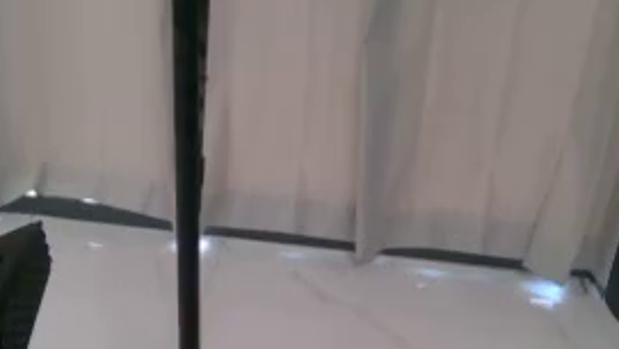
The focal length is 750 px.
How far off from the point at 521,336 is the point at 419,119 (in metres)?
0.478

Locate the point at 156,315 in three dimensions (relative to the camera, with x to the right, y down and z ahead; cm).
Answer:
(-28.5, 26.6, 136.0)

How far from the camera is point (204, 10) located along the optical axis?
2.112 ft

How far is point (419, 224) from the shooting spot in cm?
163.7

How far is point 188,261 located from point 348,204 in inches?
36.47

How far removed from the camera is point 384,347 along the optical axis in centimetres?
134.0

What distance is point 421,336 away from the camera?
1.382 m

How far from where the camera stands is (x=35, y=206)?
1671 mm

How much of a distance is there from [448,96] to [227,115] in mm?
450

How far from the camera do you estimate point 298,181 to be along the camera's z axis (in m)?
1.617

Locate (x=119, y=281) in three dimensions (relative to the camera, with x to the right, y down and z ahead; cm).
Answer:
(-37.7, 21.5, 145.0)

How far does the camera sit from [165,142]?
61.67 inches

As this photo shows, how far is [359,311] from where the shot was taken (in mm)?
1445

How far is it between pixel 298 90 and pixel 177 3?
2.995 feet

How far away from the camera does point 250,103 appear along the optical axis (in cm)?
155.6

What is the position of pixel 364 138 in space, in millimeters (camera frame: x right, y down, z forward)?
(111, -70, 1531)

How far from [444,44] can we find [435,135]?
186 mm

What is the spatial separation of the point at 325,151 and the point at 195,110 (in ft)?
3.027
